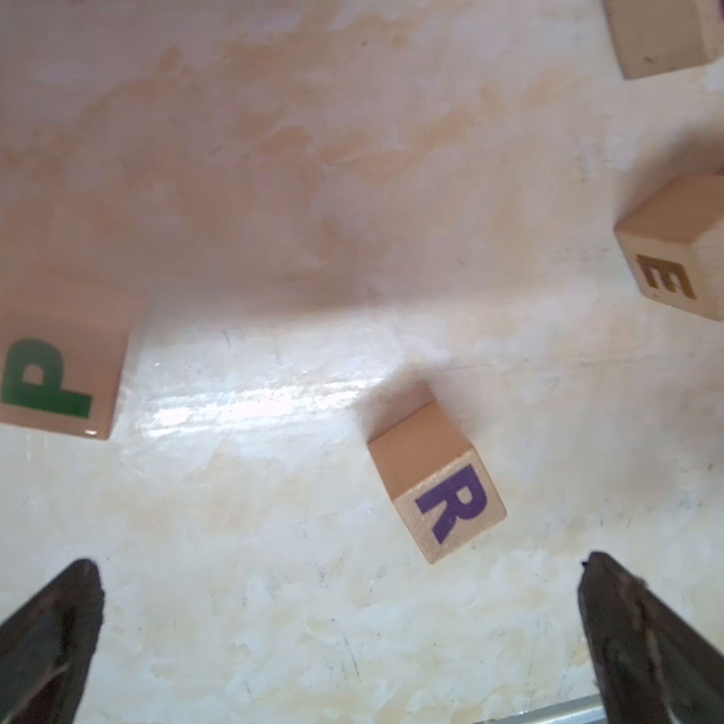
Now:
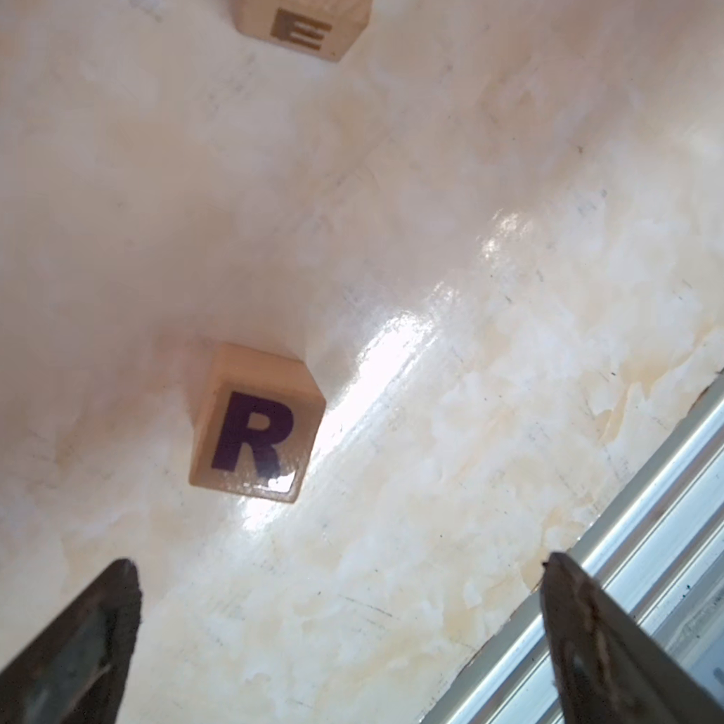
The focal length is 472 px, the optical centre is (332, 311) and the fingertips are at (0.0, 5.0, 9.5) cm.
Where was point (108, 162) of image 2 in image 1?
[480, 232]
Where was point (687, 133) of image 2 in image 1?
out of view
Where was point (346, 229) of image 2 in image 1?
[561, 397]
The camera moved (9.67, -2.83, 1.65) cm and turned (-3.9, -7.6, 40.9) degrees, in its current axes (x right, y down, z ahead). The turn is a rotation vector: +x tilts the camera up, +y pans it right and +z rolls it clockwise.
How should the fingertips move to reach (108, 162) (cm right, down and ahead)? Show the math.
In image 1: (480, 232)
Lens distortion: small
With the camera's turn undone = (480, 232) rotated by (3.9, 7.6, -40.9) degrees = (444, 92)
Shift in x = 444 - 108 = 336 px
Pixels from centre = 444 - 332 = 112 px
Depth = (focal length × move right - pixels from centre × move ahead) / shift = (472 × 9.67 - 112 × 1.65) / 336 = (4564.24 - 184.8) / 336 = 4379.44 / 336 = 13.0 cm
Right of the camera ≈ -6.2 cm
Down from the camera ≈ -3.8 cm
From the fingertips = (right, down, depth) - fingertips = (-6.2, -3.8, 13.0) - (0.0, 5.0, 9.5) = (-6.2, -8.8, 3.5) cm
Would closing now pinch that exact spot? no
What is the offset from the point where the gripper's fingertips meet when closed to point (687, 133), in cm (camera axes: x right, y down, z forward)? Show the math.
In image 1: out of view, so can't triangulate
Depth ≈ 16.8 cm
Right of the camera ≈ 12.7 cm
Down from the camera ≈ -5.9 cm
From the fingertips = (right, down, depth) - fingertips = (12.7, -5.9, 16.8) - (0.0, 5.0, 9.5) = (12.7, -10.9, 7.3) cm
Would closing now pinch that exact spot? no
